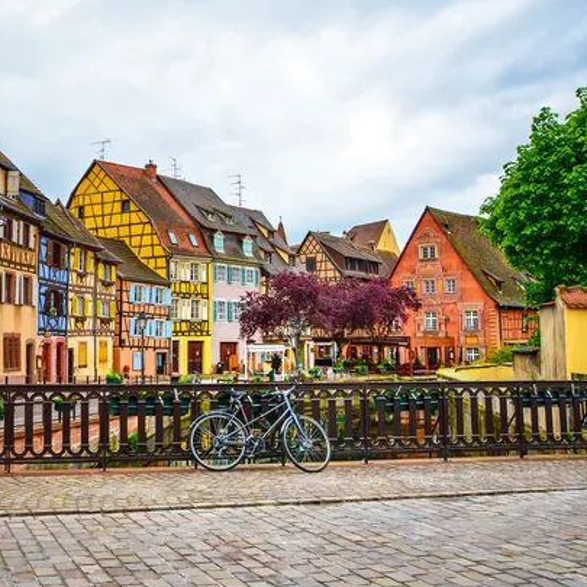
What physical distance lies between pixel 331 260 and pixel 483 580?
74.0 m

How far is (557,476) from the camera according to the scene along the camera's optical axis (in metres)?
11.0

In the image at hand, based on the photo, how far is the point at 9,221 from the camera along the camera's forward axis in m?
37.2

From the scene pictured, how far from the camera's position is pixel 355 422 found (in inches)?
470

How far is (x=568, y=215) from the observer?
33.2 m

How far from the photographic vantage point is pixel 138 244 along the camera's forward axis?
189 feet

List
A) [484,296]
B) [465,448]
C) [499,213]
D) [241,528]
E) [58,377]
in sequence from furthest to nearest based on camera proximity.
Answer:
[484,296], [58,377], [499,213], [465,448], [241,528]

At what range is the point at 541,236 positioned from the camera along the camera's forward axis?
33.9m

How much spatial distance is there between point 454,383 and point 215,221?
5307cm

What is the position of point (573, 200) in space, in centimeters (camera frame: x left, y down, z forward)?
(-1026, -342, 3299)

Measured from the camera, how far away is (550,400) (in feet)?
40.8

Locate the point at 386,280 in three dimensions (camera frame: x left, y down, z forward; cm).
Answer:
(-598, -86, 5783)

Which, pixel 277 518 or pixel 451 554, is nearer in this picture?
pixel 451 554

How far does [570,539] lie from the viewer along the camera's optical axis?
7233 mm

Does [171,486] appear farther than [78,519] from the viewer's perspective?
Yes

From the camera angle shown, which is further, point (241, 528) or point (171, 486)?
point (171, 486)

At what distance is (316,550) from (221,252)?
55.9m

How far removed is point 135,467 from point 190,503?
3044mm

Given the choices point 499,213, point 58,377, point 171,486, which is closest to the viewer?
point 171,486

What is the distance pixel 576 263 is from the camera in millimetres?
33918

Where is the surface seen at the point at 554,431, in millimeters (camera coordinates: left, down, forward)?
(-3724, 1960, 13023)

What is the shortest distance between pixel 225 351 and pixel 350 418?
49568 millimetres

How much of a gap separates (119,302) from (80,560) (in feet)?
154
